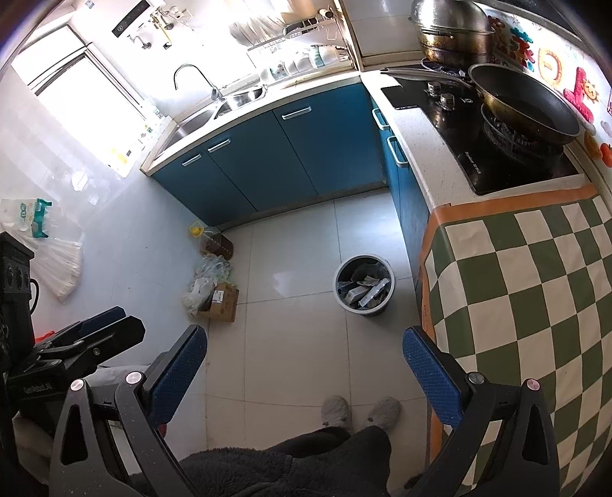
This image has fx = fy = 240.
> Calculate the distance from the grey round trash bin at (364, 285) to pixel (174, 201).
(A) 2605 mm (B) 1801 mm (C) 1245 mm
C
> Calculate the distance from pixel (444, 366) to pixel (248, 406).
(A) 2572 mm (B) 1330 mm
B
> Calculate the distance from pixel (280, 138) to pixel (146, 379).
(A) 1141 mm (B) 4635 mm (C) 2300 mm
A
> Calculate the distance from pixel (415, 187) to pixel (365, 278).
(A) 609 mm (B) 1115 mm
A
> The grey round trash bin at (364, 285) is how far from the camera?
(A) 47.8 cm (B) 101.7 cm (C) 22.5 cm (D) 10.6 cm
B
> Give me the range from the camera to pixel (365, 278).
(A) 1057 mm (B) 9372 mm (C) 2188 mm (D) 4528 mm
A
